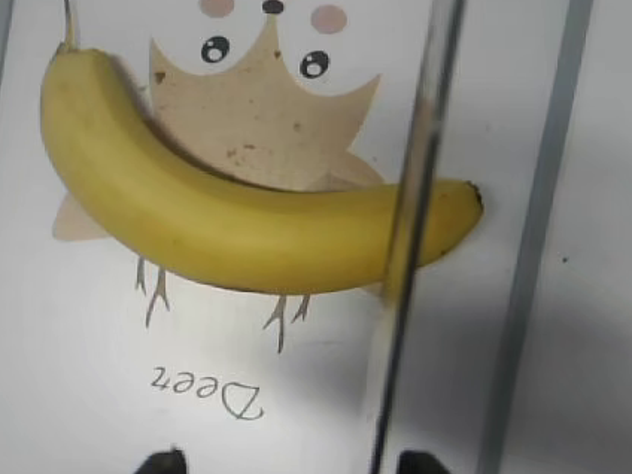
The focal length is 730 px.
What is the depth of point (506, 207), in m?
0.271
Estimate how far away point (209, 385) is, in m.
0.286
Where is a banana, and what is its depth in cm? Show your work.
Location: (219, 231)
Edge pixels: (42, 82), (371, 283)
Apparent span = √((371 - 42)² + (283 - 82)²) = 386 px
Real span ≈ 14.1 cm
Depth = focal length × real span / apparent span = 730 × 14.1 / 386 = 26.7 cm
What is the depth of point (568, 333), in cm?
27.3
